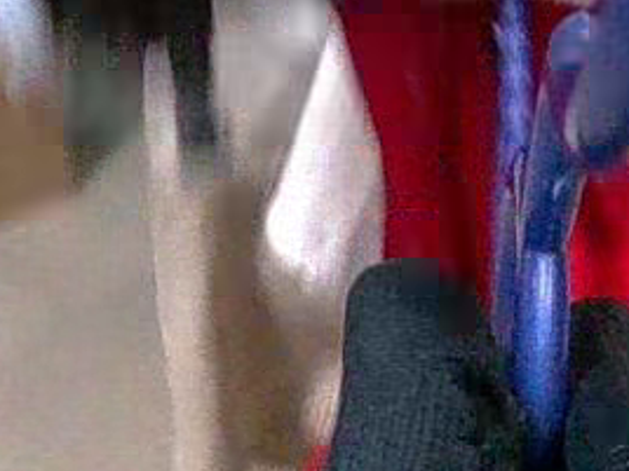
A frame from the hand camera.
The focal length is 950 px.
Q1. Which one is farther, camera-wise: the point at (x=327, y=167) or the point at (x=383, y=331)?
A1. point at (x=327, y=167)

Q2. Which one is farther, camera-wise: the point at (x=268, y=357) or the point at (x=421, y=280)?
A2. point at (x=268, y=357)

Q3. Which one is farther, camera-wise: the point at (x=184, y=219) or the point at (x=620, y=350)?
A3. point at (x=184, y=219)

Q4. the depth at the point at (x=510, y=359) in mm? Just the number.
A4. 80

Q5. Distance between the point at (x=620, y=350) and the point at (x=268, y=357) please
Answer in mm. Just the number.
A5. 547

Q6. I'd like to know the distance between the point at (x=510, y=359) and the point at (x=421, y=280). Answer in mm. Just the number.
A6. 11

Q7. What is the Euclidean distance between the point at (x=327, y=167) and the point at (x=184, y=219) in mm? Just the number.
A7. 131

